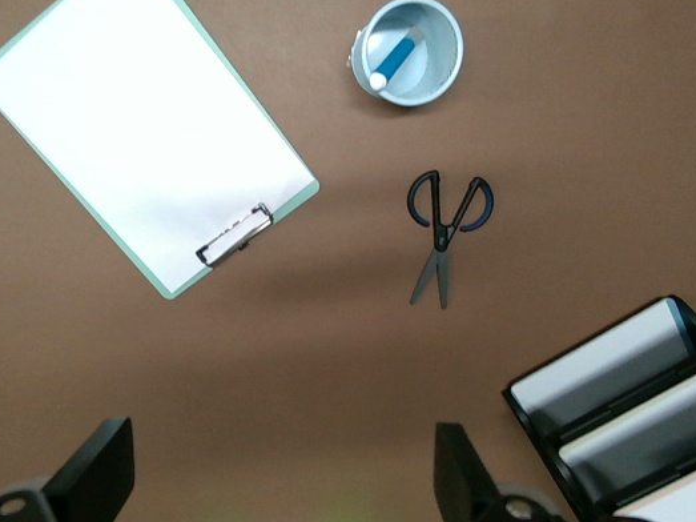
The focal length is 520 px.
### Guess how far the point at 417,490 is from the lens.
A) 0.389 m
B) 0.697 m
B

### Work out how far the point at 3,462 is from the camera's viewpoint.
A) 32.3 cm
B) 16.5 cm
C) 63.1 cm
C

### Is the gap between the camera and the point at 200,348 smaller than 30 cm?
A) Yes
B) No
B

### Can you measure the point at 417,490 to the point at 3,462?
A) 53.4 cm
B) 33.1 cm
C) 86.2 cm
A

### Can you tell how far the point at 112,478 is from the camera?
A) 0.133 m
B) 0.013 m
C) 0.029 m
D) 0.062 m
A

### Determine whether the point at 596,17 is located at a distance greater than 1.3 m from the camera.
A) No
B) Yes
A

